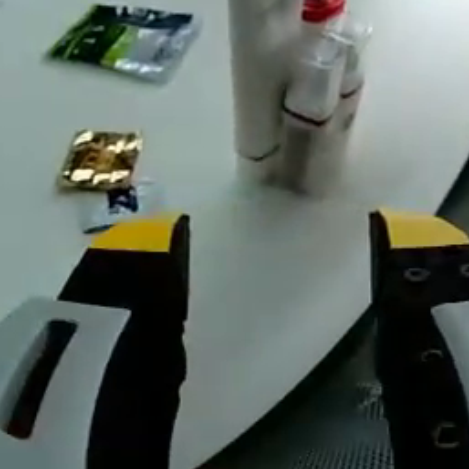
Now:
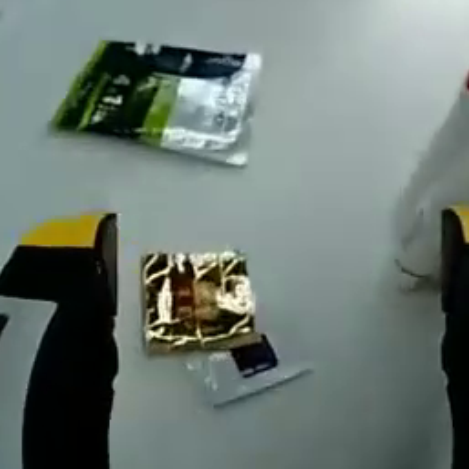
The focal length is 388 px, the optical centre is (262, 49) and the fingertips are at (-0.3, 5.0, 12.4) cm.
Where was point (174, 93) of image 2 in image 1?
[134, 37]
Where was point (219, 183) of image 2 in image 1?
[148, 93]
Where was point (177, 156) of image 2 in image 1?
[124, 75]
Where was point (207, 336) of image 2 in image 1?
[98, 182]
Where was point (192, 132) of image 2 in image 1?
[138, 61]
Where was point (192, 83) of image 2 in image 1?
[147, 31]
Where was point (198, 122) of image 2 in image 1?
[145, 55]
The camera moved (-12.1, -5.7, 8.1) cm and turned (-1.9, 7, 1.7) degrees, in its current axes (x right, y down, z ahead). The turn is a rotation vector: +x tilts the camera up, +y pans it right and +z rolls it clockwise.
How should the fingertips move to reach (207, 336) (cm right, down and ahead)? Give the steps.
Same point in image 1: (98, 182)
Lens distortion: too large to triangulate
Depth by eye ~ 16.3 cm
Right of the camera ~ -3.0 cm
Down from the camera ~ 15.3 cm
From the fingertips = (right, down, depth) - fingertips = (-3.0, 15.3, 16.3) - (-0.3, 5.0, 12.4) = (-2.7, 10.3, 3.9) cm
Between the fingers? no
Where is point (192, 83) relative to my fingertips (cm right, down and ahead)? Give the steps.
Same point in image 1: (147, 31)
Lens distortion: small
Corrected for the turn = (147, 31) rotated by (1.9, -7, -1.7) degrees = (92, 21)
Parallax in x = 92 - 192 = -100 px
Pixels from centre = 92 - 262 = -170 px
Depth = (focal length * move right - pixels from centre * move ahead) / parallax = (388 * (-12.1) - (-170) * 8.1) / (-100) = (-4694.8 - (-1377)) / (-100) = -3317.8 / (-100) = 33.2 cm
Right of the camera = (x - centre x) * depth / focal length = (192 - 262) * 33.2 / 388 = -6.0 cm
Down from the camera = (y - centre y) * depth / focal length = (83 - 49) * 33.2 / 388 = 2.9 cm
From the fingertips = (right, down, depth) - fingertips = (-6.0, 2.9, 33.2) - (-0.3, 5.0, 12.4) = (-5.7, -2.1, 20.8) cm
Between the fingers? no
